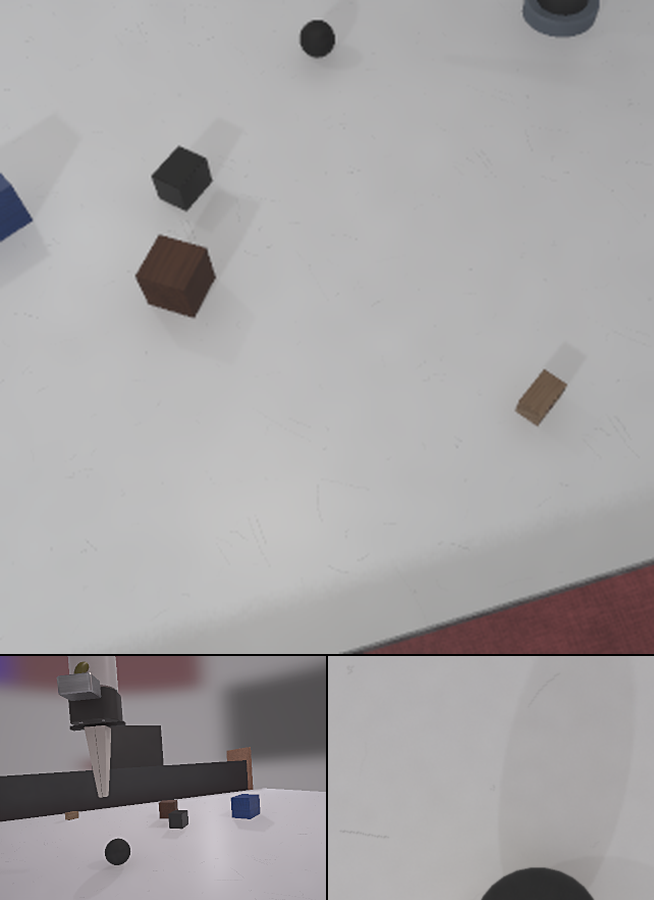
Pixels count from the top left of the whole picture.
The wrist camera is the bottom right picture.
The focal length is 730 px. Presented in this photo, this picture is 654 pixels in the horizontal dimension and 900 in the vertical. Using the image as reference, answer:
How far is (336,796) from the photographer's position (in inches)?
10.33

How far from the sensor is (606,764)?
25.2 cm

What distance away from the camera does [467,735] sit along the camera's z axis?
0.839 feet

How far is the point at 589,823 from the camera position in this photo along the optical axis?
25.5cm

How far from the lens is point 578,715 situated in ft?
0.824

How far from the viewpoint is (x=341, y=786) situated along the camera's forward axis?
0.262 meters
